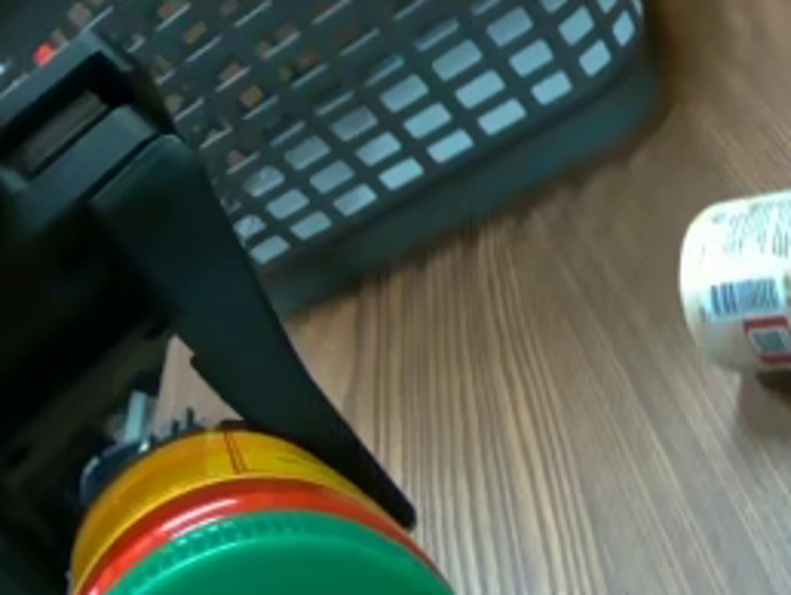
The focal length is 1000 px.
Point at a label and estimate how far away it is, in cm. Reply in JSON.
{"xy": [758, 237], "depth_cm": 35.1}
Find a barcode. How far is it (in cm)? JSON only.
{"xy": [740, 299], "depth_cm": 35.5}
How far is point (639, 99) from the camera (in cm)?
56.5
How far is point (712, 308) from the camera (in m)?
0.36
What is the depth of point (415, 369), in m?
0.55
